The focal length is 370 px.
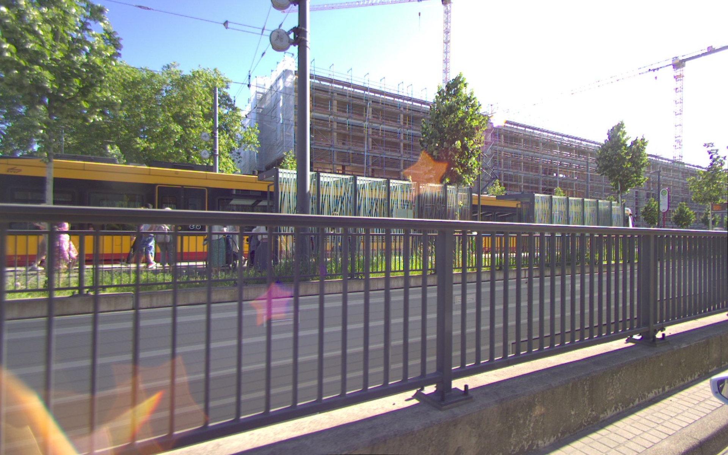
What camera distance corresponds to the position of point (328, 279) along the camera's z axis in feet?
26.3

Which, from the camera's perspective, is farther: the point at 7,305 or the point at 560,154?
the point at 560,154

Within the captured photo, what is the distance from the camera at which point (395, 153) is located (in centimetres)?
5279

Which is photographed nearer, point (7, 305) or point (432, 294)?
point (7, 305)

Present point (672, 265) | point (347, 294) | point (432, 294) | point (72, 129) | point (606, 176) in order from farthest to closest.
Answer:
point (72, 129), point (606, 176), point (432, 294), point (347, 294), point (672, 265)

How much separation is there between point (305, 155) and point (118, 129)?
105 ft

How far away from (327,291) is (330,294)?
0.10m

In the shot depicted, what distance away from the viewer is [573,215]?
55.8ft

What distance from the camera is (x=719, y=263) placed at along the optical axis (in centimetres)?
437

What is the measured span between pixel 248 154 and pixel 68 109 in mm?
48318

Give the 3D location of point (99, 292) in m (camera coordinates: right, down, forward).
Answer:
(-4.32, 0.97, 6.05)

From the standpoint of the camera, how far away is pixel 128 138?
35.5 meters

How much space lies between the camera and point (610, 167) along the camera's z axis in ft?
54.2

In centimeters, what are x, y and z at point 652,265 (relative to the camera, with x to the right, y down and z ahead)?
(276, 33, 361)

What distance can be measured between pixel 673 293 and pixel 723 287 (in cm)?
132

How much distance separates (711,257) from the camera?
424cm

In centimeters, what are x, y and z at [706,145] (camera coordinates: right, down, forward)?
(1995, -481, 2191)

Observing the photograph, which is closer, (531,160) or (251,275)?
(251,275)

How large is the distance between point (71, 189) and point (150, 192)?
200 centimetres

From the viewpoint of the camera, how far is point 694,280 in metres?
4.00

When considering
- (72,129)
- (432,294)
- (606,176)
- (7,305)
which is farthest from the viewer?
(72,129)

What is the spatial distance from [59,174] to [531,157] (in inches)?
2793

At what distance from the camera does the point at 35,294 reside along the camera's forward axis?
5.93m
